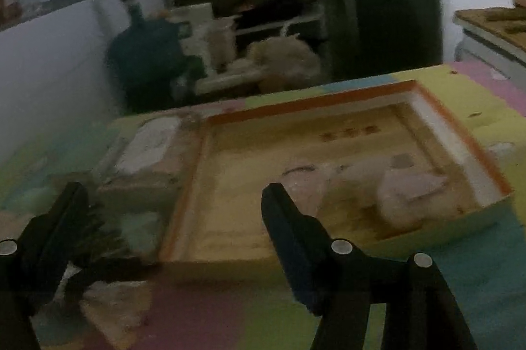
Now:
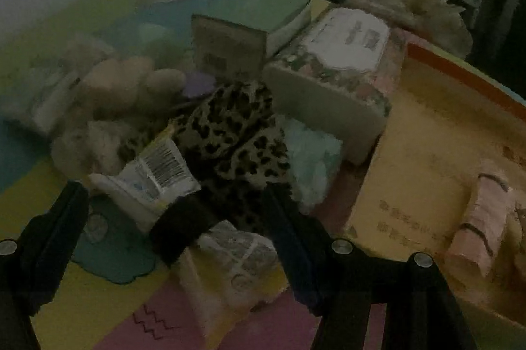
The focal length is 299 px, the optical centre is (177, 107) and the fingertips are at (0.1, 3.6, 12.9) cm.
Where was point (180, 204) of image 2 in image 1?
[71, 281]
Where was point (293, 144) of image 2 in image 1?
[125, 227]
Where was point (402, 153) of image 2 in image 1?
[220, 194]
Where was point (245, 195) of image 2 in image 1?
[108, 264]
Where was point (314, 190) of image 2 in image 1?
[144, 246]
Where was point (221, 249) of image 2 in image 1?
[98, 294]
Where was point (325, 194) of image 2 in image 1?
[153, 245]
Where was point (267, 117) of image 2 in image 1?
[100, 220]
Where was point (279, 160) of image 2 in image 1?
[116, 239]
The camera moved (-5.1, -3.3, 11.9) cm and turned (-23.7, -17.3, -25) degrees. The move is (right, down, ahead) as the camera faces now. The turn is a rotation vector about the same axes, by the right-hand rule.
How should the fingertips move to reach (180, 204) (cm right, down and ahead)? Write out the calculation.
Same point in image 1: (71, 281)
Lens distortion: too large to triangulate
Estimated depth ≈ 13.4 cm
Right of the camera ≈ 0.1 cm
Down from the camera ≈ 4.5 cm
From the fingertips = (right, down, depth) - fingertips = (0.1, 4.5, 13.4) - (0.1, 3.6, 12.9) = (0.0, 0.9, 0.5) cm
Is that point where the fingertips would close? yes
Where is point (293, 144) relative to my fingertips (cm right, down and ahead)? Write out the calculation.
Same point in image 1: (125, 227)
Lens distortion: too large to triangulate
Estimated depth ≈ 16.1 cm
Right of the camera ≈ 6.6 cm
Down from the camera ≈ 2.1 cm
From the fingertips = (right, down, depth) - fingertips = (6.6, 2.1, 16.1) - (0.1, 3.6, 12.9) = (6.5, -1.5, 3.2) cm
Is that point where the fingertips would close? no
